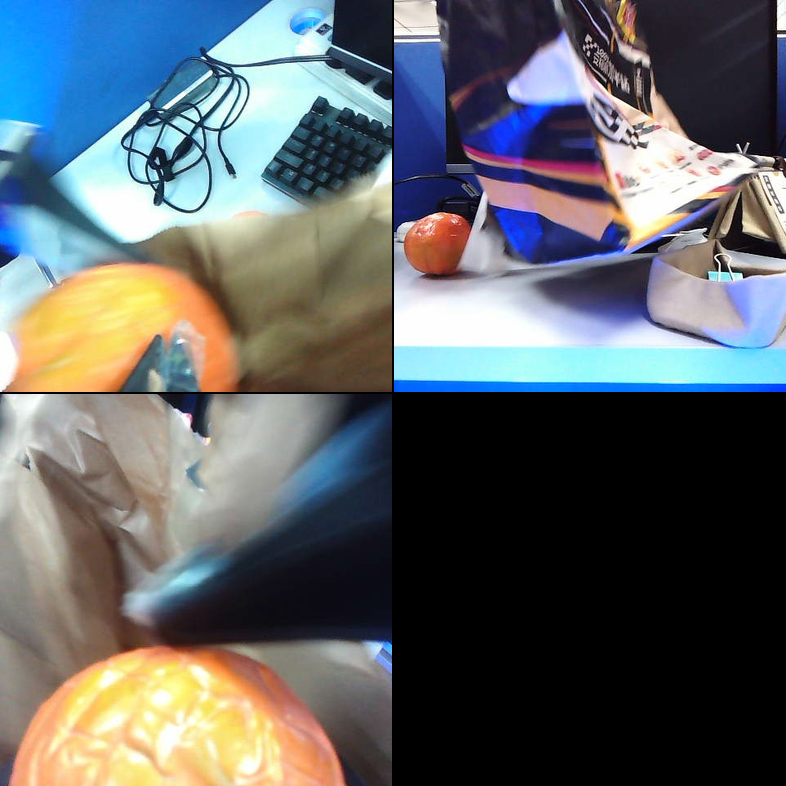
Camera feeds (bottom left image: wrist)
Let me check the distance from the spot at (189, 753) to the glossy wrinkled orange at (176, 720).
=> 0.6 centimetres.
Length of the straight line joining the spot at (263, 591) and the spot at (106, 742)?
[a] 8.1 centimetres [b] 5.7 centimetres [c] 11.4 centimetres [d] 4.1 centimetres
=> [d]
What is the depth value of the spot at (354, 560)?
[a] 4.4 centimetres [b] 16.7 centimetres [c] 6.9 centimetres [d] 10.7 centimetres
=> [c]
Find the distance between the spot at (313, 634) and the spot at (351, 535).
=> 2.3 centimetres.
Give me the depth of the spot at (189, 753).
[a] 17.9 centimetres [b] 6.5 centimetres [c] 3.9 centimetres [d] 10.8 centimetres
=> [b]
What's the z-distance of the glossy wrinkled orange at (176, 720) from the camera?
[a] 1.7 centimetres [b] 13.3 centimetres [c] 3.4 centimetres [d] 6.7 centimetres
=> [d]
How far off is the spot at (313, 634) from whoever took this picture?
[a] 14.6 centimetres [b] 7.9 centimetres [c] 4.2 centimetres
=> [b]
